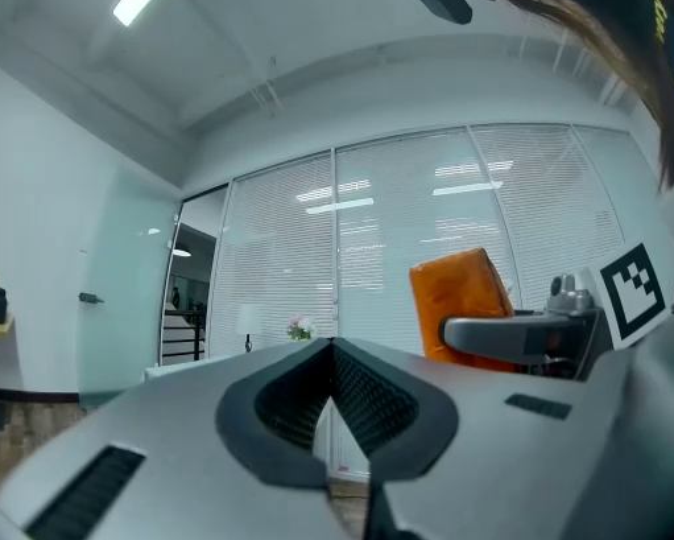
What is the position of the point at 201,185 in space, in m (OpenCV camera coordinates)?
(-1.627, -0.971, 1.946)

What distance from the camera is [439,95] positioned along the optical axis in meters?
1.302

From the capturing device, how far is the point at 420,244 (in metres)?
1.190

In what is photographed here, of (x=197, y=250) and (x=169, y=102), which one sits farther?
(x=197, y=250)

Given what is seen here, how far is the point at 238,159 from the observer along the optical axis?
184.2cm

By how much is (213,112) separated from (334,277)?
282.6cm

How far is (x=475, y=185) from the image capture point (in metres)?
1.132

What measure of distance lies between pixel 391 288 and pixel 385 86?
6.504 feet

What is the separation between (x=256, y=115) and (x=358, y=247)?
2.237m

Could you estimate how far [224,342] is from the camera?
1450 millimetres

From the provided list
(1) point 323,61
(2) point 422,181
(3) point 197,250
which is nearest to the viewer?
(2) point 422,181

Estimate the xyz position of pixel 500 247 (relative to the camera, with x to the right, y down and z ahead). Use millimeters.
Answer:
(1008, -110, 1030)

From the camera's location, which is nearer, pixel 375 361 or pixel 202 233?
pixel 375 361

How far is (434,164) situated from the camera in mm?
1243

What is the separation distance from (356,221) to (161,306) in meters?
2.373

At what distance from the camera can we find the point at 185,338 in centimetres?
239.4

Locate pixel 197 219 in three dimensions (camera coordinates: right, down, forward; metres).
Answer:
(-2.090, -0.702, 2.524)

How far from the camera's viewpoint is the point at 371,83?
1.551 m

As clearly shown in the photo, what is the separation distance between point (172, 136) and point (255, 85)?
4.792 ft

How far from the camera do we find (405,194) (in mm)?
1271

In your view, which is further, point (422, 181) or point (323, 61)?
point (323, 61)

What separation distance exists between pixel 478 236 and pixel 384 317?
76.7 centimetres

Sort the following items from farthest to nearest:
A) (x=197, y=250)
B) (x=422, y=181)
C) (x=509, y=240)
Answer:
(x=197, y=250) → (x=422, y=181) → (x=509, y=240)
